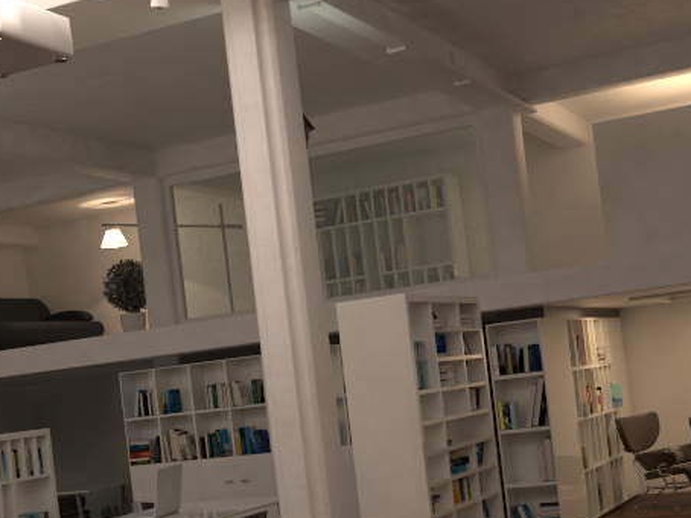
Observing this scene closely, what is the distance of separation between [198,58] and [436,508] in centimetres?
494

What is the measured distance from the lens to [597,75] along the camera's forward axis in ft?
51.1

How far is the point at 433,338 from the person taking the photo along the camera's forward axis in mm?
11885

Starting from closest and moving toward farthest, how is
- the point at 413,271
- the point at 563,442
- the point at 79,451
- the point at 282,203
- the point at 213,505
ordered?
1. the point at 282,203
2. the point at 213,505
3. the point at 563,442
4. the point at 413,271
5. the point at 79,451

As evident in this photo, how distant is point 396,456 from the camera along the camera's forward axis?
37.1ft

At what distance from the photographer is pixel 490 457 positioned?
13035 mm

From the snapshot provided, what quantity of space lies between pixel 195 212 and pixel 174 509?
5.62 metres

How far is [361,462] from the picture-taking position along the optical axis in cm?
1142

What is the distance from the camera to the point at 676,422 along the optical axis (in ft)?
62.1

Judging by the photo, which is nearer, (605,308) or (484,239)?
(484,239)

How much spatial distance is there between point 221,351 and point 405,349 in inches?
251

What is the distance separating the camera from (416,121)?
1640 centimetres

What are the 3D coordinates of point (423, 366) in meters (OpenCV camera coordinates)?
(0.68, 0.94, 11.80)

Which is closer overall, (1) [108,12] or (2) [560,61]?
(1) [108,12]

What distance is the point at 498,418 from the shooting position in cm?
1534

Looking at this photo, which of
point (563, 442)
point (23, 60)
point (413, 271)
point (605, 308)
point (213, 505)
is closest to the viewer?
point (23, 60)

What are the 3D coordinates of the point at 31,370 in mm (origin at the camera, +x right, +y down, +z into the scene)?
(-4101, 1451, 17354)

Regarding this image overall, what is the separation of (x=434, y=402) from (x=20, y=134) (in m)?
6.07

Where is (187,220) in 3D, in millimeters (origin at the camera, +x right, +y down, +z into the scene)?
(-2072, -507, 17747)

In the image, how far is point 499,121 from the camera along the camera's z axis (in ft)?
52.4

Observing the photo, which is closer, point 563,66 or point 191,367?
point 563,66

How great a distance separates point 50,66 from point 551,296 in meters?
5.79

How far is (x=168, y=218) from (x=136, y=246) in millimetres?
4791
